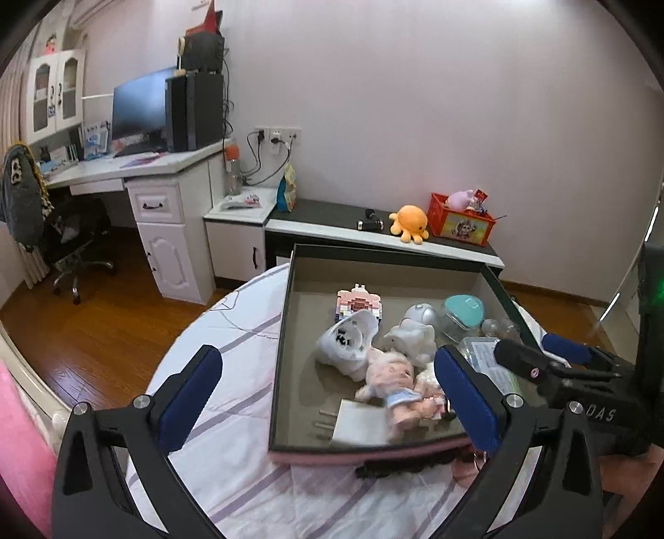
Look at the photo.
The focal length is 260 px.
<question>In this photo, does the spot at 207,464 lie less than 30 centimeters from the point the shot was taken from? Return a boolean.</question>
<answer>True</answer>
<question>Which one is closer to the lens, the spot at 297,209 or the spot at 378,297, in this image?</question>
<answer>spot at 378,297</answer>
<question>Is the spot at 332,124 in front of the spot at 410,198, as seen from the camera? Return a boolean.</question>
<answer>True</answer>
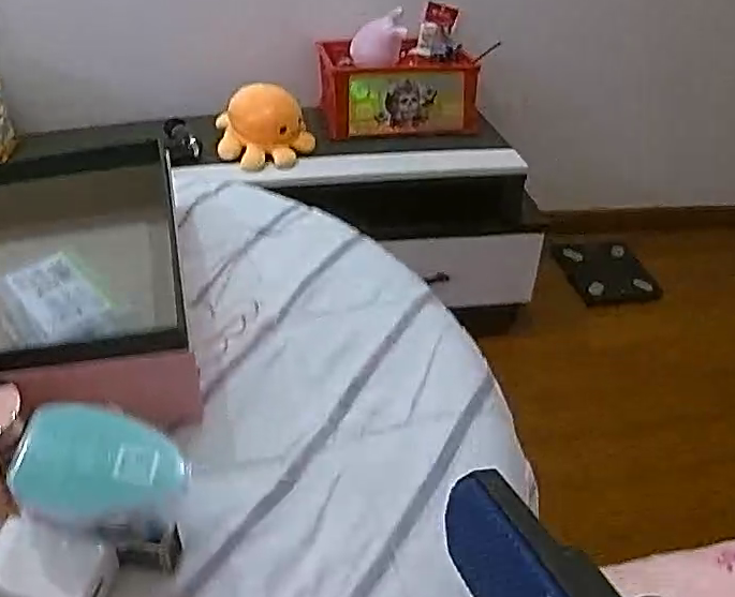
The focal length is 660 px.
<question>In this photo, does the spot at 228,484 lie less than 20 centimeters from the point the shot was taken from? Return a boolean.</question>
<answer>False</answer>
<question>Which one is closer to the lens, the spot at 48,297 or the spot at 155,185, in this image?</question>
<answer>spot at 48,297</answer>
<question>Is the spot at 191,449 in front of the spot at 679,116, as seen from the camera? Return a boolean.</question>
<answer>True</answer>
